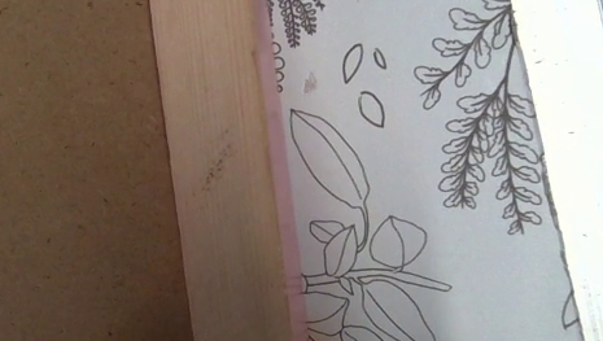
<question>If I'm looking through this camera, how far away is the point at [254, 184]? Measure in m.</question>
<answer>I'd estimate 0.099 metres.</answer>
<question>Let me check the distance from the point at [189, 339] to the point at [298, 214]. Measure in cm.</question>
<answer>Approximately 3.1 centimetres.</answer>
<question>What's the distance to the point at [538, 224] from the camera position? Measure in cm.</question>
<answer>Somewhere near 9.7 centimetres.</answer>
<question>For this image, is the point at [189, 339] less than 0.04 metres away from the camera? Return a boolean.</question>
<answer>false</answer>
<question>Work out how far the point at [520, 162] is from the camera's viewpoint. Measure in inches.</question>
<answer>Close to 3.8 inches.</answer>
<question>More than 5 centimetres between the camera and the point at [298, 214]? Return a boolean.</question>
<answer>true</answer>
